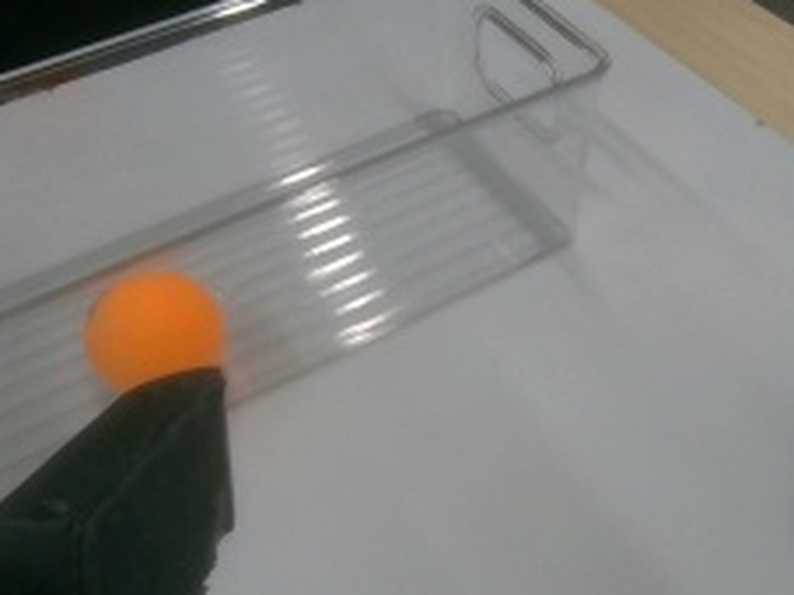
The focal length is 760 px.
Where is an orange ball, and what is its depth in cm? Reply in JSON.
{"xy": [155, 323], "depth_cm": 20.6}
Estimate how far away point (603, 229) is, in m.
0.285
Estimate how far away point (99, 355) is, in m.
0.208
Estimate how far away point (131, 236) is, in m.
0.285
